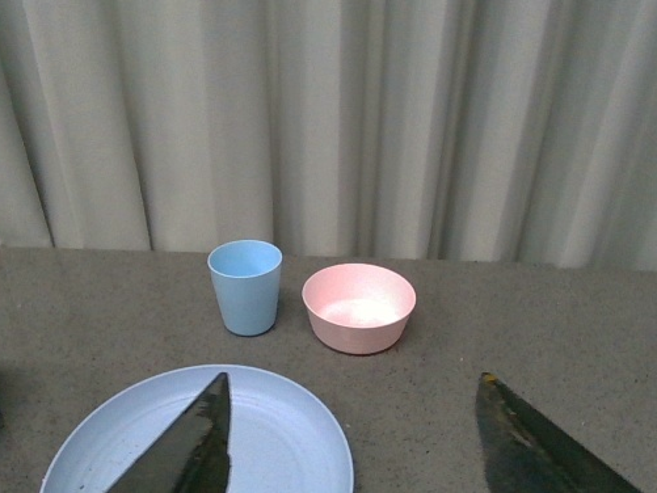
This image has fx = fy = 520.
**Camera-to-point at [235, 390] range? Use a full sentence.**
From the viewpoint of this photo, the point at [235, 390] is 468 mm away.

**Please verify whether the lens is less than 270 mm from the point at [209, 109].**
no

**From where this photo was taken, how far away is the point at [611, 365]? Use a full sentence.**
The camera depth at the point at [611, 365] is 534 mm.

**Tell me the distance from the viewpoint to the point at [302, 133]. Use a full sentence.**
The estimated depth of the point at [302, 133] from the camera is 662 mm.

**Depth check: is the point at [297, 139] in front of the point at [144, 463] from the camera's point of view?**
no

**What is the distance between the point at [144, 463] and the point at [302, 133], measured point to point? Use a full sentence.**
In the real scene, the point at [144, 463] and the point at [302, 133] are separated by 615 mm, point to point.

**Estimate how far from the lens the point at [417, 12] is. Use a full sentence.**
The camera is separated from the point at [417, 12] by 598 mm.

